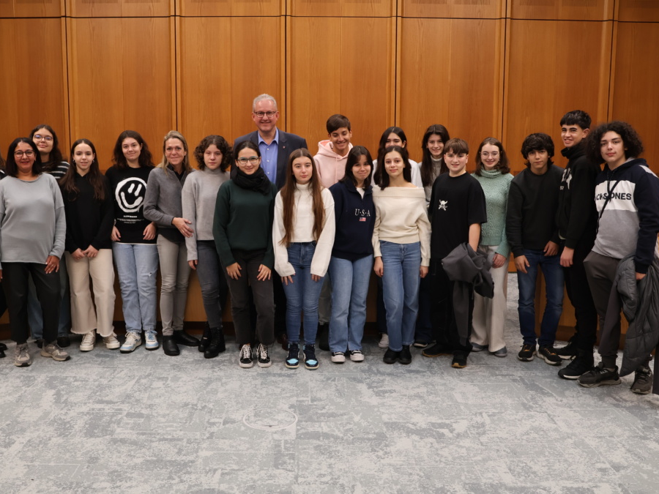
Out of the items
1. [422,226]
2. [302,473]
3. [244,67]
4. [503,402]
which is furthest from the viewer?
[244,67]

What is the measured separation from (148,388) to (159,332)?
114cm

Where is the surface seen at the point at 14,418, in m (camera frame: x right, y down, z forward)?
(-1.62, 0.88, 3.08)

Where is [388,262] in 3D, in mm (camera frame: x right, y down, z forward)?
(378, 99, 3928)

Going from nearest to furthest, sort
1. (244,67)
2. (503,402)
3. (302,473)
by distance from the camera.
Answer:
1. (302,473)
2. (503,402)
3. (244,67)

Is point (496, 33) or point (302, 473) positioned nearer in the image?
point (302, 473)

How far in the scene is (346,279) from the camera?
393 centimetres

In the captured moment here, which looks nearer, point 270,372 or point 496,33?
point 270,372

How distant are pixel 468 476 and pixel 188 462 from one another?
1.20m

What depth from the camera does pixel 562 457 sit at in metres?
2.75

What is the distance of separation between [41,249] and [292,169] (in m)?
1.68

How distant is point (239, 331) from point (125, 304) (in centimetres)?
88

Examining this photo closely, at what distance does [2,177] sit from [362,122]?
3.73m

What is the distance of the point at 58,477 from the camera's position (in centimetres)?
251

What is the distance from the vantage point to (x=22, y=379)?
3.64 m

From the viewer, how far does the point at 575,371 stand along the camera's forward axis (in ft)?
12.3

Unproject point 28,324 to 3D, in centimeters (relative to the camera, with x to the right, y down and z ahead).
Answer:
(-215, 56, 430)

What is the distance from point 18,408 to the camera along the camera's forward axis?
321 cm

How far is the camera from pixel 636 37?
6.72m

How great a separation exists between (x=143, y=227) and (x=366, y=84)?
3327 millimetres

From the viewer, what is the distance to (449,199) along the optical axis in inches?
154

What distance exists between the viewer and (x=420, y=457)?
2.74 meters
